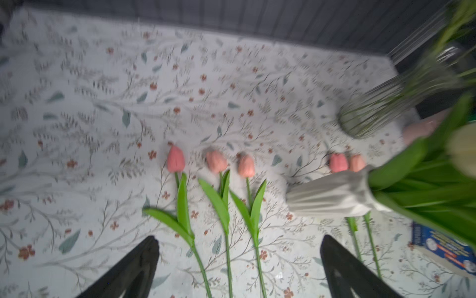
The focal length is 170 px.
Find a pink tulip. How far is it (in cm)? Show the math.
Position in the image: (217, 162)
Edge pixels: (213, 151), (220, 171)
Apparent size = √((220 − 213)² + (171 − 151)²) = 21 px
Physical size ≈ 4.0 cm
Distance = focal length × physical size ÷ apparent size = 170 × 4.0 ÷ 21 = 32.4 cm
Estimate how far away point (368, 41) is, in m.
0.600
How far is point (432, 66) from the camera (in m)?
0.275
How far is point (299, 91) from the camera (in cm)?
47.0
